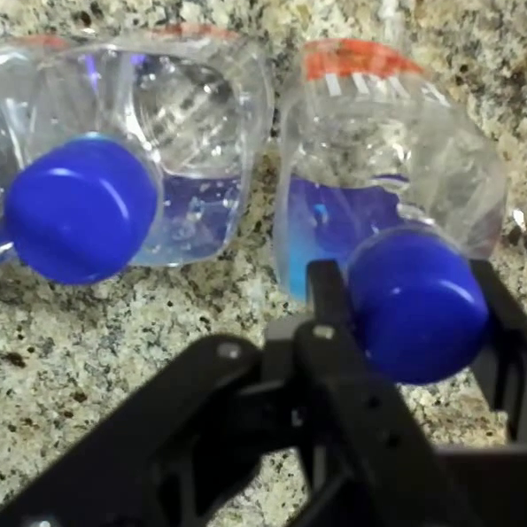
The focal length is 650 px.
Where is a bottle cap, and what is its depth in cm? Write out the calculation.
Pixel: (411, 284)
Edges: (382, 234), (448, 376)
Size in the image = sqrt((448 - 382)^2 + (376 - 234)^2) = 157 px
Real size ≈ 3.6 cm
Depth = focal length * real size / size in the image = 650 * 3.6 / 157 = 14.9 cm
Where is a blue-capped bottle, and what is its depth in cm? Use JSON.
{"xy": [391, 193], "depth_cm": 18.2}
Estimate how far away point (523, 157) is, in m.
0.31
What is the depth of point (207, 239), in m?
0.20
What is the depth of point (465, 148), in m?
0.19
